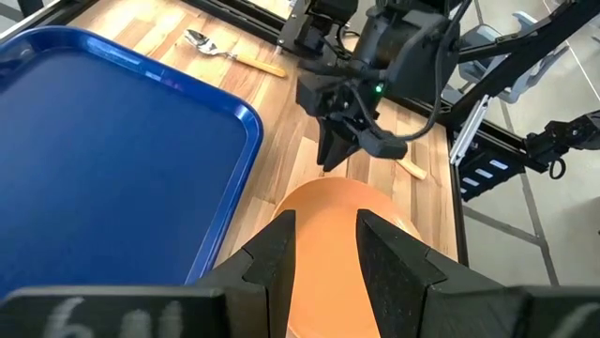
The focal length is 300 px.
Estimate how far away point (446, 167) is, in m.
0.634
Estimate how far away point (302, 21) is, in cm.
65.1
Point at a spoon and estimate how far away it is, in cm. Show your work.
Location: (197, 38)
Opposite edges: (185, 36), (275, 75)
Size in pixels = sqrt((275 - 185)**2 + (75 - 36)**2) = 98 px
Real size ~ 17.5 cm
Distance = focal length * real size / size in pixels = 300 * 17.5 / 98 = 53.6 cm
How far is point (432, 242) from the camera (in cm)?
51.6
